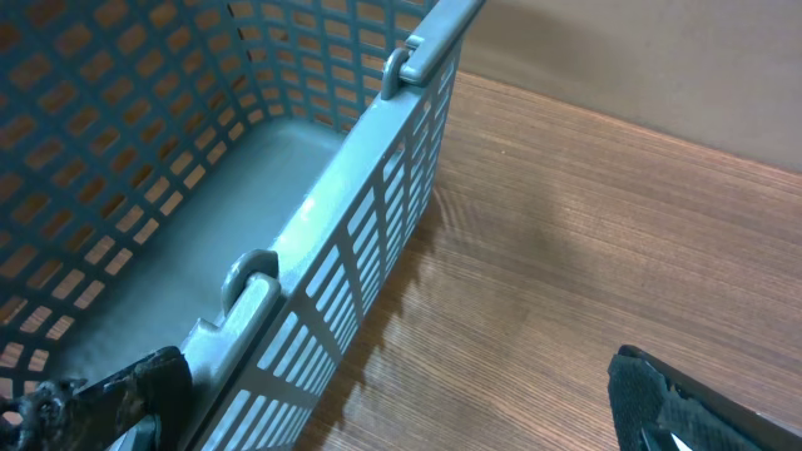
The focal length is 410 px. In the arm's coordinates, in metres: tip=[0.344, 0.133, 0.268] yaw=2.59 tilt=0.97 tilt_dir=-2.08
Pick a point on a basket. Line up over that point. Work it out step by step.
Basket: pixel (163, 92)
Going straight down, the gripper lands at: (419, 431)
Gap right in the picture ≈ -0.223 m
Gap up in the picture ≈ 0.265 m
Picture right, in the arm's axes = (cos(yaw), sin(yaw)) = (cos(2.59), sin(2.59)) = (-0.852, 0.524)
Picture up, in the arm's axes = (-sin(yaw), cos(yaw)) = (-0.524, -0.852)
Move = gap right · picture right + gap up · picture up = -0.223 · (-0.852, 0.524) + 0.265 · (-0.524, -0.852) = (0.051, -0.343) m
Target = tip + move = (0.344, 0.133) + (0.051, -0.343) = (0.395, -0.210) m
Length of the move = √(0.051² + (-0.343)²) = 0.347 m
Already lined up (within 0.02 m)? 0.347 ≥ 0.02, so no
